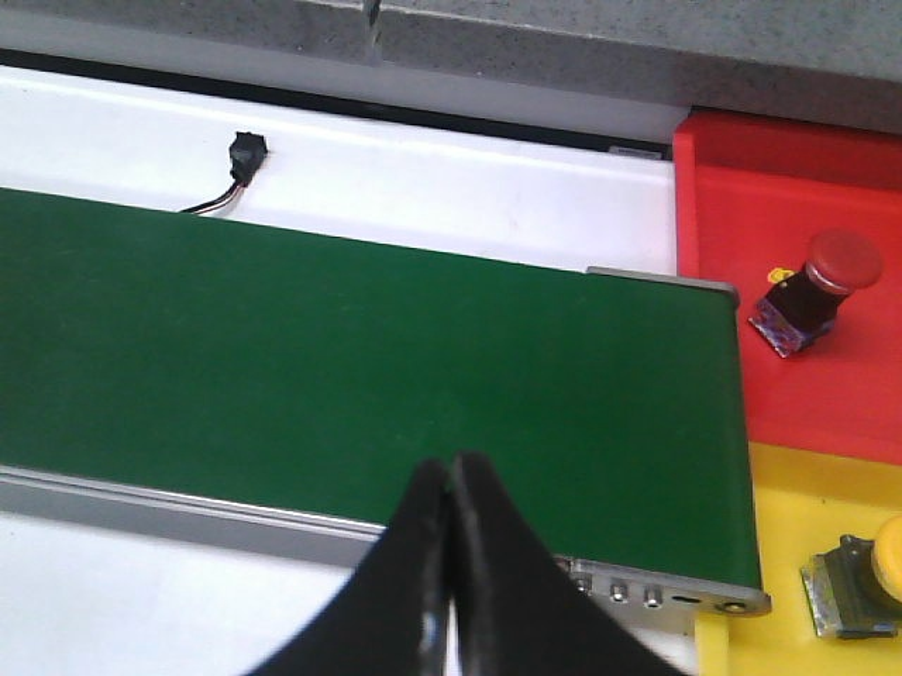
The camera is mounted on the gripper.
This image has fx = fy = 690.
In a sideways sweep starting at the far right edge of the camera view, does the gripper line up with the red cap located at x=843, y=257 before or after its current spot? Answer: Before.
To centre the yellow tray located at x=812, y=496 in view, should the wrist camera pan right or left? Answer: Right.
